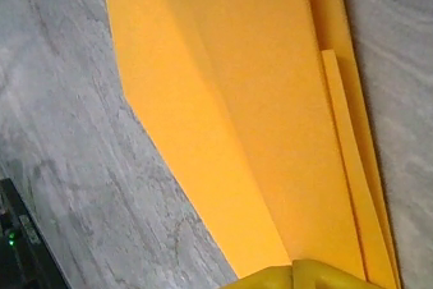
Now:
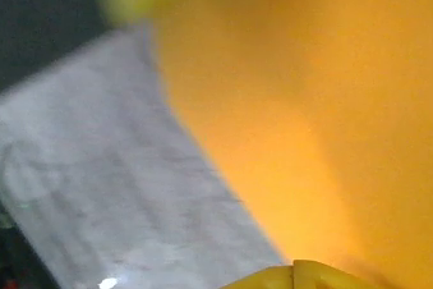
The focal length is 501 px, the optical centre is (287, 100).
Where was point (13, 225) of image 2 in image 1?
[41, 241]
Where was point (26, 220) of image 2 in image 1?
[51, 237]
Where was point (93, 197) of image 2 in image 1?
[99, 215]
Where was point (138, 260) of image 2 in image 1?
[135, 280]
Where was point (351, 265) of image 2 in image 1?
out of view
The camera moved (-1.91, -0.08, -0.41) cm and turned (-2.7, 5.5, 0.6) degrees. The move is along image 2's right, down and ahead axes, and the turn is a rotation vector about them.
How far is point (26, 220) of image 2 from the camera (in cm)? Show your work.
In image 1: (51, 237)
Lens distortion: small
Without the rotation = (51, 237) rotated by (2.7, -5.5, -0.6) degrees = (-6, 221)
Disparity in x = -6 - 26 = -32 px
Pixels from centre = -6 - 287 = -293 px
Depth = (focal length × move right - pixels from centre × move ahead) / disparity = (501 × (-1.91) - (-293) × (-0.41)) / (-32) = (-956.91 - 120.13) / (-32) = -1077.04 / (-32) = 33.7 cm
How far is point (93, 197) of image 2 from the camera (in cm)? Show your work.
In image 1: (99, 215)
Lens distortion: small
Without the rotation = (99, 215) rotated by (2.7, -5.5, -0.6) degrees = (45, 197)
Disparity in x = 45 - 93 = -48 px
Pixels from centre = 45 - 287 = -242 px
Depth = (focal length × move right - pixels from centre × move ahead) / disparity = (501 × (-1.91) - (-242) × (-0.41)) / (-48) = (-956.91 - 99.22) / (-48) = -1056.13 / (-48) = 22.0 cm
